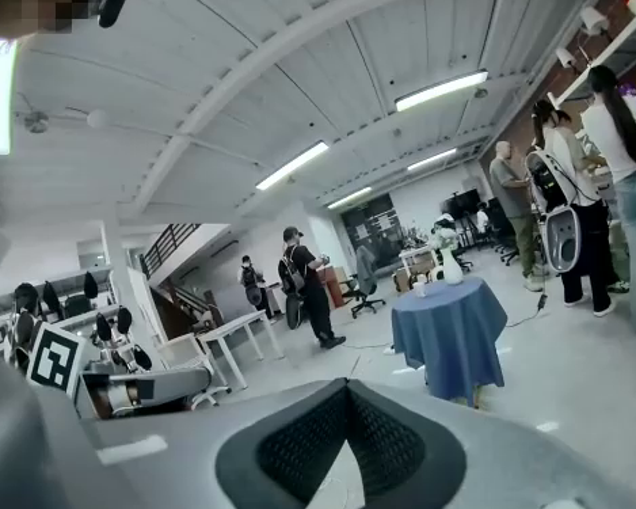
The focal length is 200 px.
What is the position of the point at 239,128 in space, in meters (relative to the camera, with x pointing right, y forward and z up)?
(-0.961, 2.278, 1.507)

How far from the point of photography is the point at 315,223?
16.694 ft

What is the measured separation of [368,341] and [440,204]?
4.405m

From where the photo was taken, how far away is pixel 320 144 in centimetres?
247.2

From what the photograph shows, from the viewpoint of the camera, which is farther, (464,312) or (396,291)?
(396,291)

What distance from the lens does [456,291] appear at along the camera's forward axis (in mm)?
831

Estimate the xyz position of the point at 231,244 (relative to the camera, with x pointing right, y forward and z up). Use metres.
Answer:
(-2.416, 5.656, 0.291)

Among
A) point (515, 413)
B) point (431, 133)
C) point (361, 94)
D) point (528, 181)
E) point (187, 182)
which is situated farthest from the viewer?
point (431, 133)

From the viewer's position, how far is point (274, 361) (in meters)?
2.716

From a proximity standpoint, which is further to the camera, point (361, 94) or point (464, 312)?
point (361, 94)

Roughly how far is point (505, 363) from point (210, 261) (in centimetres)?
669.2

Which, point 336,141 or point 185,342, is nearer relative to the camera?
point 185,342

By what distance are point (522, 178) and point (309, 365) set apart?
3.400 m

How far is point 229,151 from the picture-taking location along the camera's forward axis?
2593mm

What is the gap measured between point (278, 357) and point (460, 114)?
5.350 m

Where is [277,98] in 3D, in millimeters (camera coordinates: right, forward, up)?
(-487, 2038, 1717)

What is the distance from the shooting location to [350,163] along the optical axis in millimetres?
4233

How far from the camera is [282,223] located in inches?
204.52

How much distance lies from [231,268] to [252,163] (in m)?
3.410

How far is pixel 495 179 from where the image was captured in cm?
180.7

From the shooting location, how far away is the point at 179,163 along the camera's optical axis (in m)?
2.407

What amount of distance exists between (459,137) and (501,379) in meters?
5.259

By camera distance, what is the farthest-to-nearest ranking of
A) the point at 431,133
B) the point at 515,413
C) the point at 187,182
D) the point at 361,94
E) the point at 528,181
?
the point at 431,133
the point at 187,182
the point at 361,94
the point at 528,181
the point at 515,413
